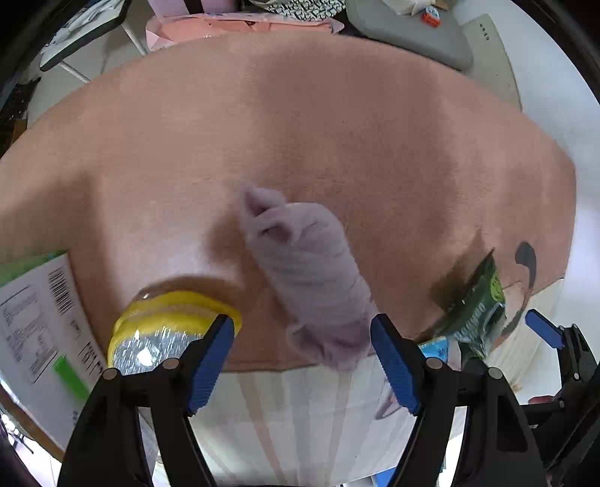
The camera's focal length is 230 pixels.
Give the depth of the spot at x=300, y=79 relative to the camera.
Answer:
Maybe 0.093 metres.
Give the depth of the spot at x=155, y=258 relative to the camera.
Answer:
Maybe 0.112 metres.
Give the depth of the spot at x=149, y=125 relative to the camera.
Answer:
Maybe 0.087 metres.
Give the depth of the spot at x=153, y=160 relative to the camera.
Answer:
Maybe 0.094 metres.
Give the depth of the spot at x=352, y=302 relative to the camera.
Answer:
Maybe 0.124 metres.
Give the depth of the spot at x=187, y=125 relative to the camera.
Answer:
Maybe 0.092 metres.
